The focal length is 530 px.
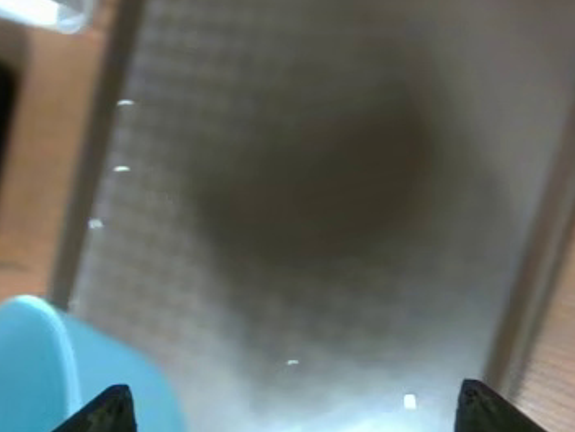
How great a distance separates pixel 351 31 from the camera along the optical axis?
0.30m

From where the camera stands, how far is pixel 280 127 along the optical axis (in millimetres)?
312

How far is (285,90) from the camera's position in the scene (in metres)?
0.31

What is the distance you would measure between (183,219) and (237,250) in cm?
4.4

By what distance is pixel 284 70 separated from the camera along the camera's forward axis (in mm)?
313

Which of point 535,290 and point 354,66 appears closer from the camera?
point 535,290

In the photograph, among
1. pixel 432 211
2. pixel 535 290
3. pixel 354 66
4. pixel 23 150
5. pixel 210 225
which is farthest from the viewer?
pixel 23 150

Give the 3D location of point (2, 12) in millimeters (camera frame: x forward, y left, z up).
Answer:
(421, 223, 160)

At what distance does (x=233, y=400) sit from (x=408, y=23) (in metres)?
0.23

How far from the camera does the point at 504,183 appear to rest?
25.5 cm

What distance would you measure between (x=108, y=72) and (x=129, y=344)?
18.7 cm

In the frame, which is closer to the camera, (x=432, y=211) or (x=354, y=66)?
(x=432, y=211)

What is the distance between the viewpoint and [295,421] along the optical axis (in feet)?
0.96

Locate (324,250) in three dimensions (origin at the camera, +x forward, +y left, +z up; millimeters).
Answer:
(294, -21, -19)

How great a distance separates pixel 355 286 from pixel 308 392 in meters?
0.07

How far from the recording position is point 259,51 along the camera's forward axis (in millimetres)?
322

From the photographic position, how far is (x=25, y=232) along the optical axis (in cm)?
40.7

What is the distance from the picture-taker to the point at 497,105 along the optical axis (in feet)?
0.85

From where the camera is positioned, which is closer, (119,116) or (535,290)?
(535,290)

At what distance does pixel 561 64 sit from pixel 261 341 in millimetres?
213

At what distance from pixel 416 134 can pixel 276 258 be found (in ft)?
0.34

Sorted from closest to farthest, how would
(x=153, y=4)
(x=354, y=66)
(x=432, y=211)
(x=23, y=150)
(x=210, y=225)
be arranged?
(x=432, y=211), (x=354, y=66), (x=210, y=225), (x=153, y=4), (x=23, y=150)

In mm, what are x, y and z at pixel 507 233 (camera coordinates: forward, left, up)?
(253, -106, -9)
